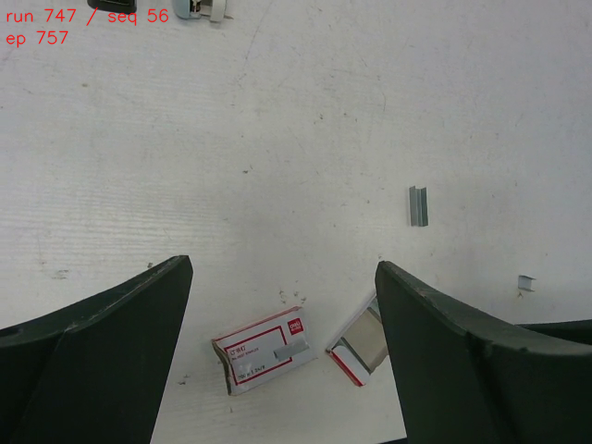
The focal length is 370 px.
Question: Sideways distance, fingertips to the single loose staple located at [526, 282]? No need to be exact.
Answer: Right: 24 cm.

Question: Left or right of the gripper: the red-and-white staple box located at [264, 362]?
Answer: Left.

